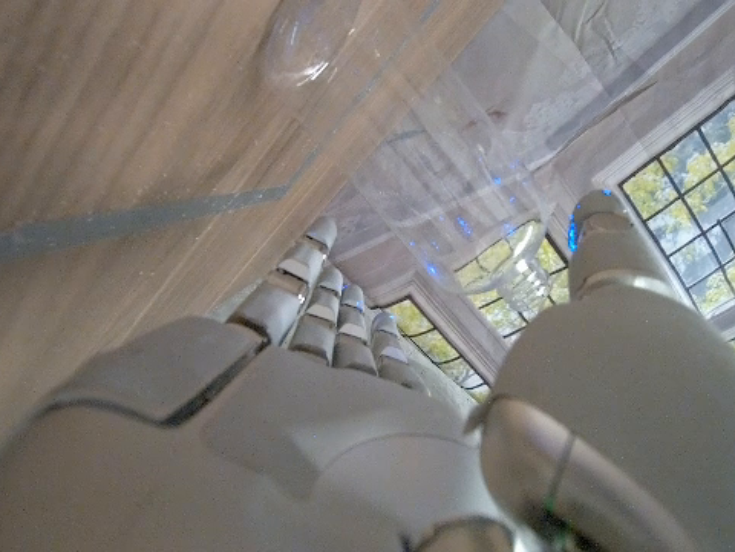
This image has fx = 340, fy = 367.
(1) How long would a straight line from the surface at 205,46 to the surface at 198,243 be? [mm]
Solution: 157
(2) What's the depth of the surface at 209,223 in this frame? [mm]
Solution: 246
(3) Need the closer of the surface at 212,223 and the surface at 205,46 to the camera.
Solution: surface at 205,46
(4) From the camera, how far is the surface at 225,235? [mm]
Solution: 293
